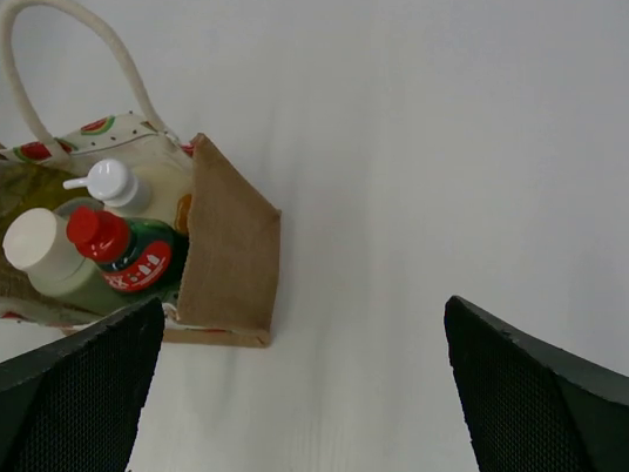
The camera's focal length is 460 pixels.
**Question:** Compared to pixel (66, 275), how much farther from the lens is pixel (319, 271)?
A. 14.9 centimetres
B. 34.9 centimetres
C. 9.7 centimetres
D. 22.8 centimetres
**Answer:** C

**Question:** Now find how far pixel (295, 150) is from pixel (319, 271).
A. 6.8 centimetres
B. 14.1 centimetres
**Answer:** B

**Question:** Is pixel (180, 294) more remote from the camera than pixel (171, 88)?
A. Yes
B. No
**Answer:** B

**Question:** Please determine how far apart pixel (171, 88) and pixel (180, 294) are.
A. 189.1 centimetres
B. 109.6 centimetres
C. 63.5 centimetres
D. 36.8 centimetres
**Answer:** D

**Question:** Who is nearer to the camera, pixel (148, 255) or pixel (252, 288)?
A. pixel (148, 255)
B. pixel (252, 288)
**Answer:** A

**Question:** What is the distance between the camera and pixel (295, 150)?
A. 29.5 centimetres
B. 17.6 centimetres
C. 83.4 centimetres
D. 49.6 centimetres
**Answer:** D

